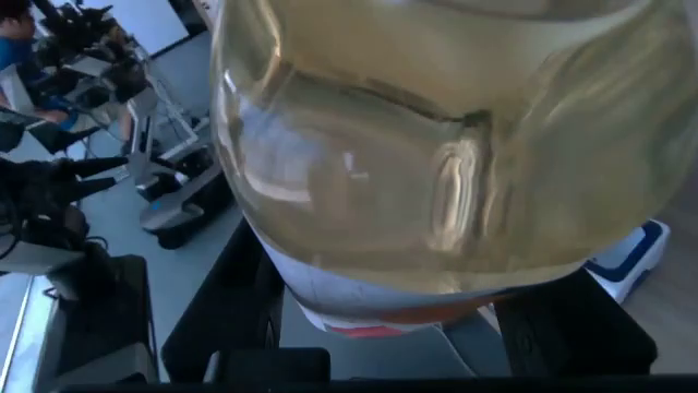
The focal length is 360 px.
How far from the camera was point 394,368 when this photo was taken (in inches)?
45.50

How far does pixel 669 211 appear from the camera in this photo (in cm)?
45.8

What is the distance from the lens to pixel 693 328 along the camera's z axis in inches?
14.59

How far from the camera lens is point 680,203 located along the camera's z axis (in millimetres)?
465

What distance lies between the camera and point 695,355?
35.0 centimetres

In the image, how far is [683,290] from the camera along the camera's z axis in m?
0.40
